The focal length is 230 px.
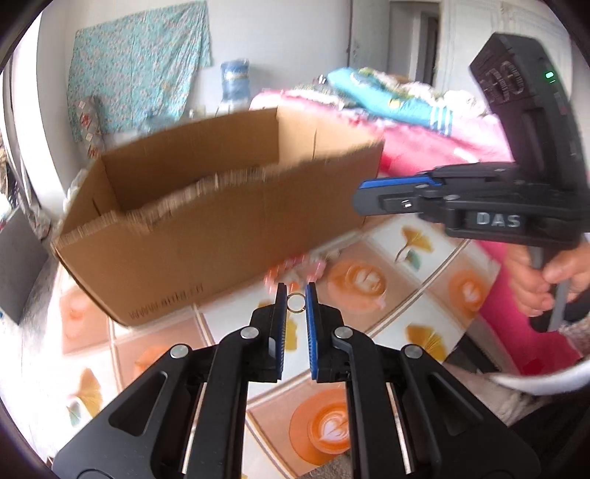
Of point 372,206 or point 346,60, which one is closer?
point 372,206

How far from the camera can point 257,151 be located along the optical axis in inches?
14.71

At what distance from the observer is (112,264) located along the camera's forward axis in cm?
11.7

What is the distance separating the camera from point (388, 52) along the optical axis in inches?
86.47

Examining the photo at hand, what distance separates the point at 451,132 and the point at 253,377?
0.82 metres

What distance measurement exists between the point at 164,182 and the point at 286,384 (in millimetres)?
323

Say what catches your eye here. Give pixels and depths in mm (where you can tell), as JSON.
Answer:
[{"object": "cardboard box", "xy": [229, 225], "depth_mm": 161}, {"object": "pink bead bracelet", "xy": [295, 271]}, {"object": "small gold ring", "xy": [295, 303]}]

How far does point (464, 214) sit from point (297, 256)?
0.575ft

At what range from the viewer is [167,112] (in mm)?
1572

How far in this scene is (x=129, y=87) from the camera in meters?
1.22

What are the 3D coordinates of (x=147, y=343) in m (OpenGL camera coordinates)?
(-0.137, -0.100, -0.157)

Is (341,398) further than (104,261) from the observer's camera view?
Yes

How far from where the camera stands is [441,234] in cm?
26.9

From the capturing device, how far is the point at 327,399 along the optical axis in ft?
0.44

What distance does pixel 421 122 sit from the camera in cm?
61.0

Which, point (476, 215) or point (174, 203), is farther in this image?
point (174, 203)

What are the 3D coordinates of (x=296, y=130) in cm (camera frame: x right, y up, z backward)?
(0.0, 16.1, -32.7)

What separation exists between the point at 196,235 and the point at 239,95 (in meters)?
2.02
